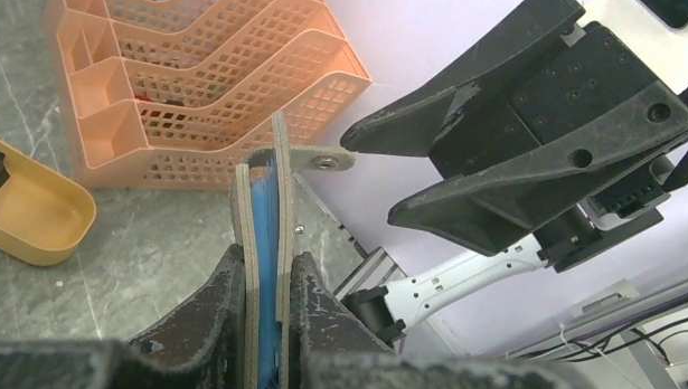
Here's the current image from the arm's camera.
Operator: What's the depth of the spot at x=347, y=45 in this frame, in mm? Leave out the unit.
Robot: 707
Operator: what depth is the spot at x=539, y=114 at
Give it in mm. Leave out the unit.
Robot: 236
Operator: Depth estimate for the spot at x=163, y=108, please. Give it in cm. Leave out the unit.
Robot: 65.6
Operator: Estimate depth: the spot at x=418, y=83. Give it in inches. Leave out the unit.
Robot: 31.9
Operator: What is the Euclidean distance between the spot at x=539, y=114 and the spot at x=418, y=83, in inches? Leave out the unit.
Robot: 23.4
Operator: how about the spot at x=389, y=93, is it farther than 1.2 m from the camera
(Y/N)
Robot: N.
